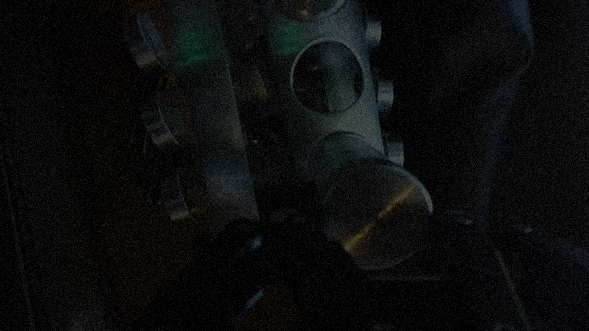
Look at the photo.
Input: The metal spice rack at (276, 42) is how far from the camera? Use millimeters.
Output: 185
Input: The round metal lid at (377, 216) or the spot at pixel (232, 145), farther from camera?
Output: spot at pixel (232, 145)
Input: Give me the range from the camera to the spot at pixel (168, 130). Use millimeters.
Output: 185
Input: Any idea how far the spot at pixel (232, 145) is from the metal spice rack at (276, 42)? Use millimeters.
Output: 62
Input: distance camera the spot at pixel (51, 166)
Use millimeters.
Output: 571
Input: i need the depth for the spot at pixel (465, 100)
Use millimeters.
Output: 286
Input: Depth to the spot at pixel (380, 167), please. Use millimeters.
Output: 137
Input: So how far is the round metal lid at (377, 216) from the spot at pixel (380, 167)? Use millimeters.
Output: 20
